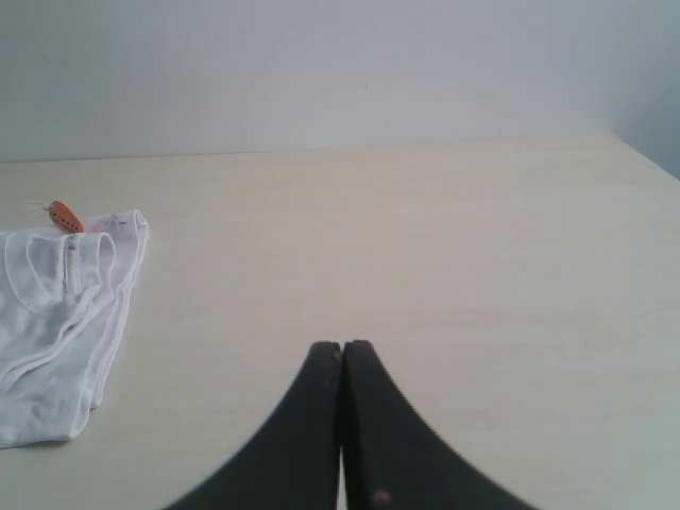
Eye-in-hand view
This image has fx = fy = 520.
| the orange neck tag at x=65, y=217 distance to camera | 0.468 metres |
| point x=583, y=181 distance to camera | 0.584 metres |
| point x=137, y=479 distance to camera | 0.290 metres |
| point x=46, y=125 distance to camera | 0.626 metres |
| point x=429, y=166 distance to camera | 0.622 metres |
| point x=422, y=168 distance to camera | 0.616 metres |
